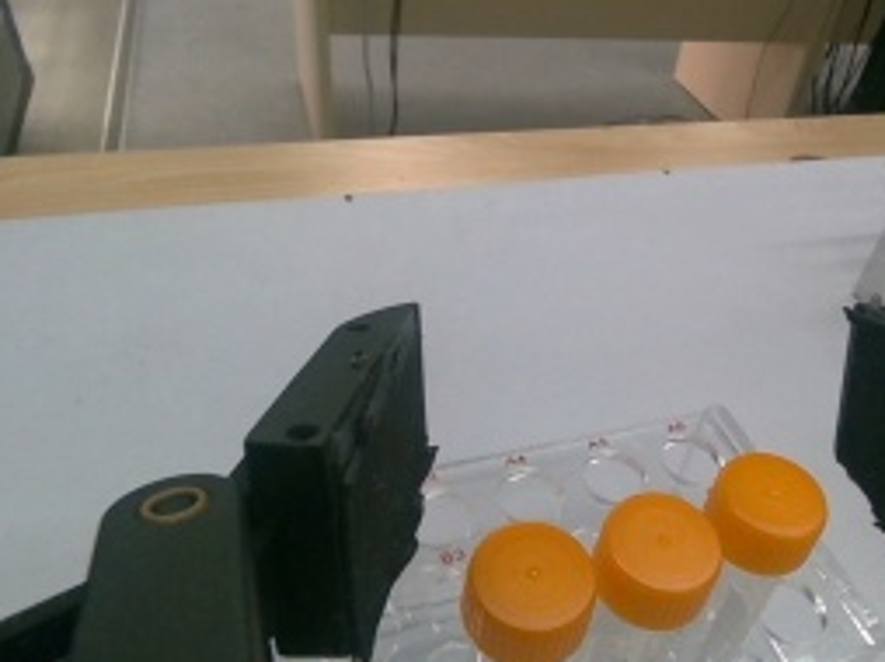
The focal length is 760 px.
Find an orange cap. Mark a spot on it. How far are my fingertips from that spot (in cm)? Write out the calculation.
Where the fingertips would meet: pixel (625, 391), depth: about 11.2 cm
Orange cap: pixel (527, 580), depth: about 11.7 cm
Ahead = object depth - fingertip depth = 11.7 - 11.2 = 0.5 cm
Right of the fingertips: about -1.5 cm
Down from the fingertips: about 3.0 cm
Straight-line distance = sqrt(ahead^2 + right^2 + down^2) = sqrt(0.5^2 + (-1.5)^2 + 3.0^2) = 3.4 cm
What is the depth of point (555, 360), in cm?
33.5
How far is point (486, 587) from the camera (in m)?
0.115
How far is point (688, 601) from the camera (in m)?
0.122
